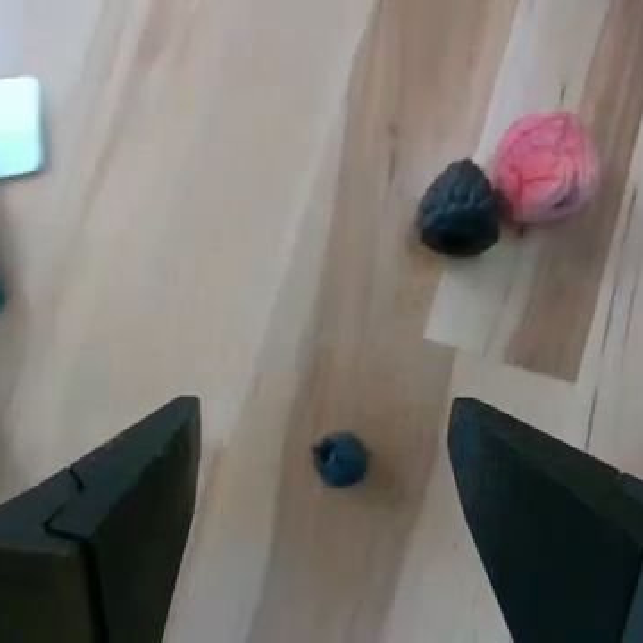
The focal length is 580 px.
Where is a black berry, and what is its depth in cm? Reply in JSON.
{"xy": [458, 208], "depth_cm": 15.6}
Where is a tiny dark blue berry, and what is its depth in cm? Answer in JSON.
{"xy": [338, 459], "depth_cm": 15.9}
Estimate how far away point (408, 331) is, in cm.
17.1
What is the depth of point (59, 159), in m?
0.19
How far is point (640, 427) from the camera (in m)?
0.16
